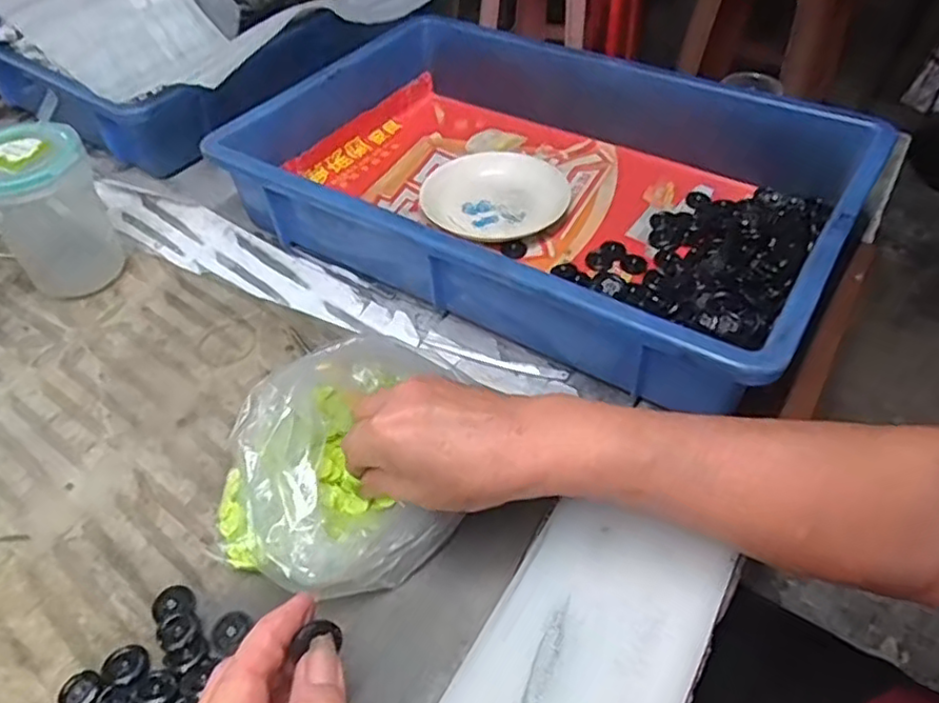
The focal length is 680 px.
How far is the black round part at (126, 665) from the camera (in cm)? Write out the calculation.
Edges: (101, 666), (150, 666)
Real span ~ 2.3 cm
Span in pixels = 150 - 101 = 49 px
Depth = focal length * real span / span in pixels = 680 * 2.3 / 49 = 31.9 cm
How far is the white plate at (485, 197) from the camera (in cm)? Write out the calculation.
Edges: (418, 198), (570, 198)
Real span ~ 12.7 cm
Span in pixels = 570 - 418 = 152 px
Depth = focal length * real span / span in pixels = 680 * 12.7 / 152 = 56.8 cm
